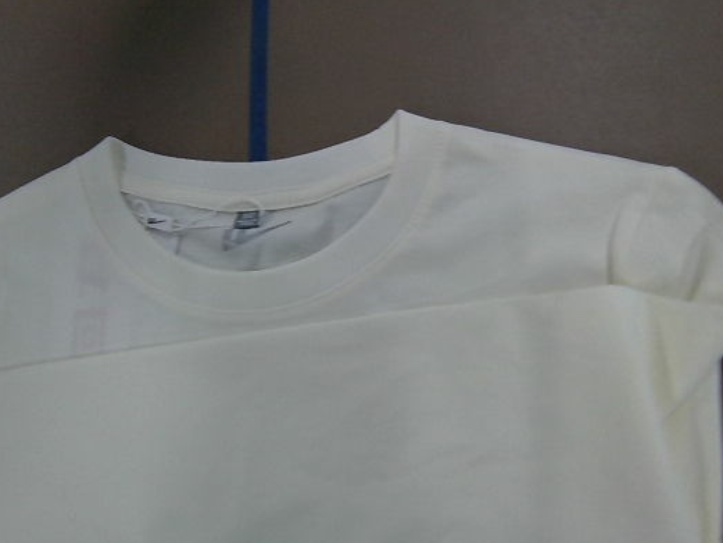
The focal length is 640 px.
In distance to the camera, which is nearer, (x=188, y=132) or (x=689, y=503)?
(x=689, y=503)

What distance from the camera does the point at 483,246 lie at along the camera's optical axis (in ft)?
1.07

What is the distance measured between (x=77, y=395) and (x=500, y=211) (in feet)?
0.79

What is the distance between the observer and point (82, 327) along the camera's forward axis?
1.124 ft

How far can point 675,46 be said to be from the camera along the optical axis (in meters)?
0.33

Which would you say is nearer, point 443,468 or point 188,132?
point 443,468

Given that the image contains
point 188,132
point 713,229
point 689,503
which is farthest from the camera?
point 188,132

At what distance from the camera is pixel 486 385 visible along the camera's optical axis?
1.021ft

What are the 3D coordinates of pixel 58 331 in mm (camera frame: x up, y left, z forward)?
(-32, 164, 344)

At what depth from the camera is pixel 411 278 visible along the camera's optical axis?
1.072ft

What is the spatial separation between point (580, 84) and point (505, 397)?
0.546 ft

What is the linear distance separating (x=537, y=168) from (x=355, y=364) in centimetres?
13.6

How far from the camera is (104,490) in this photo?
0.32 m

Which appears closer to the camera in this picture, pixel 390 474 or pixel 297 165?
pixel 390 474

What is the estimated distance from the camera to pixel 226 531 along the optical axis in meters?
0.31

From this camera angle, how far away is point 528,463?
0.30 metres

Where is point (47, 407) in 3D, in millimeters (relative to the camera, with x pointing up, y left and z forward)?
(-72, 166, 335)

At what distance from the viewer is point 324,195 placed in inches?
13.46

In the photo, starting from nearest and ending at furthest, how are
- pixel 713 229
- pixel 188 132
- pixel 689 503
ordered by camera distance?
1. pixel 689 503
2. pixel 713 229
3. pixel 188 132

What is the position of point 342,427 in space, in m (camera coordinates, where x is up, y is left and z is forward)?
(-0.076, 0.010, 0.315)

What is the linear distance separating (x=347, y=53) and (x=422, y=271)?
5.17 inches

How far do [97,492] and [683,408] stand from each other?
28.7 centimetres

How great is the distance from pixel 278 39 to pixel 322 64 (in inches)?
1.24
